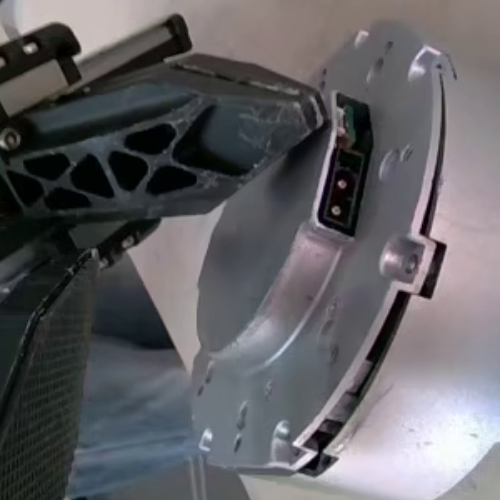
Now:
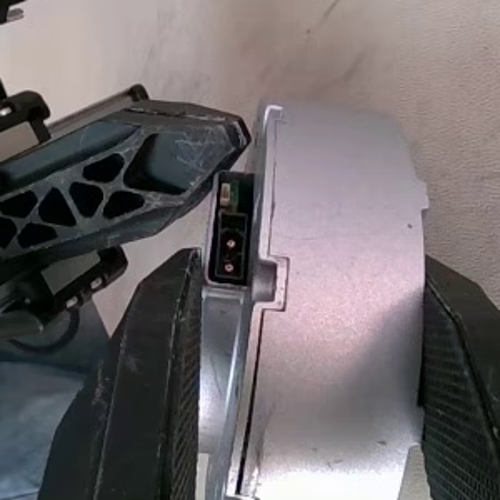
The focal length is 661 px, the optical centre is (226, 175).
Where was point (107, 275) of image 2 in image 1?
[139, 233]
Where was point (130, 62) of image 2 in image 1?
[164, 6]
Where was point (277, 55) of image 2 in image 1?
out of view
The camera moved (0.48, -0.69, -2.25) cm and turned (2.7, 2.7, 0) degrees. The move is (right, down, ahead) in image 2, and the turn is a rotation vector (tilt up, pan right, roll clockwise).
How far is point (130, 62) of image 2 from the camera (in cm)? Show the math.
Match in image 1: (164, 6)
Lens distortion: small
With the camera's turn undone = (164, 6) rotated by (-2.7, -2.7, 0) degrees = (133, 38)
Shift in y = 38 - 62 = -24 px
Pixels from centre = 38 - 175 = -137 px
Depth = (focal length × move down - pixels from centre × move ahead) / shift = (661 × (-0.69) - (-137) × (-2.25)) / (-24) = (-456.09 - 308.25) / (-24) = -764.34 / (-24) = 31.8 cm
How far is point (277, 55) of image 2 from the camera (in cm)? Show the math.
Match in image 1: out of view, so can't triangulate
Depth ≈ 21.1 cm
